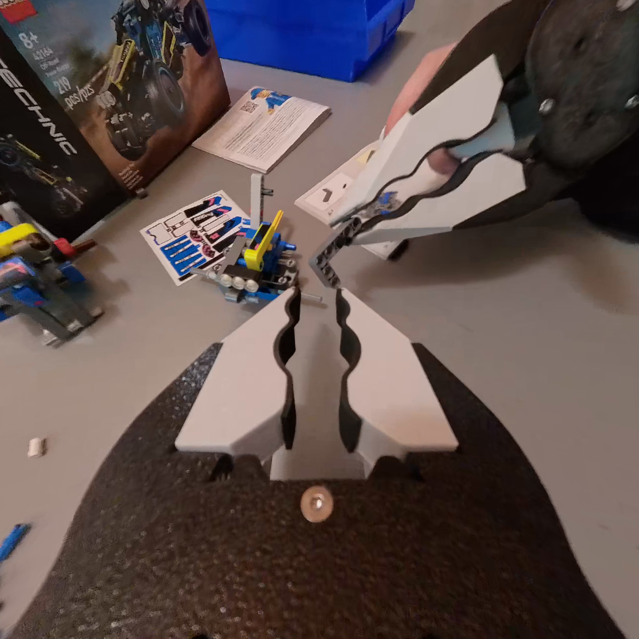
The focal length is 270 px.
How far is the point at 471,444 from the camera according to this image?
0.211ft

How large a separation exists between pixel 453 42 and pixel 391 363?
1.900ft

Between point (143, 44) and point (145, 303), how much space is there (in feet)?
0.716

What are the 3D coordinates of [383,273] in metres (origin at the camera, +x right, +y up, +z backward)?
(0.051, 0.037, -0.213)

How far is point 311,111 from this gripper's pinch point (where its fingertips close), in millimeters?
276

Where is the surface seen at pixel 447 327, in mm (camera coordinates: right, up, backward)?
(90, -6, -189)

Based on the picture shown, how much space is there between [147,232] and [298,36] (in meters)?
0.325

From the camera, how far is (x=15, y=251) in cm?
15.5

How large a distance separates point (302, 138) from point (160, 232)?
183 mm

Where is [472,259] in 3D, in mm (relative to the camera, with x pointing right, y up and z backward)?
(123, 48, -216)

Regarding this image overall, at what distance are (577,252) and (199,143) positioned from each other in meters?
0.380

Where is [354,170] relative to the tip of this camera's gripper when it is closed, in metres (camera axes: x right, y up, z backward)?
(0.035, 0.135, -0.117)

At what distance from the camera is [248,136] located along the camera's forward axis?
300 mm

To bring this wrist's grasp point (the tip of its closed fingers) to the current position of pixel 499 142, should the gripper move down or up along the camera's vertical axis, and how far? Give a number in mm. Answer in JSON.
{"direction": "up", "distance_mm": 85}

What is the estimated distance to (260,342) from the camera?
0.096 m

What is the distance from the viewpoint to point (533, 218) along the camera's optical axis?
235 mm

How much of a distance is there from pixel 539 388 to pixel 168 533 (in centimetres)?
20.3

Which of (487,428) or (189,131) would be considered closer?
(487,428)

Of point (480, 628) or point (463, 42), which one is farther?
point (463, 42)

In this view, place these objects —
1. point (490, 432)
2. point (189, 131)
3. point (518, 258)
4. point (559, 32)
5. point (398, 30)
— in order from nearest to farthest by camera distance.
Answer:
1. point (490, 432)
2. point (559, 32)
3. point (518, 258)
4. point (189, 131)
5. point (398, 30)

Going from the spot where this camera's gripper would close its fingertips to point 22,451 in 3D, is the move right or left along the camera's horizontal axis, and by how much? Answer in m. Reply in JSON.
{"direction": "left", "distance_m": 0.175}

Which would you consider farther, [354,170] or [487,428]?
[354,170]

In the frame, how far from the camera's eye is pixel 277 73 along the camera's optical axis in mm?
380

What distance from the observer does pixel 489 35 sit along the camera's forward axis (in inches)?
4.67

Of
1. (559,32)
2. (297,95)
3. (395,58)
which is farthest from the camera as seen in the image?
(395,58)

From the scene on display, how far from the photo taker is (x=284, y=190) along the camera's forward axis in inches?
10.34

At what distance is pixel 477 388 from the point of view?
169 millimetres
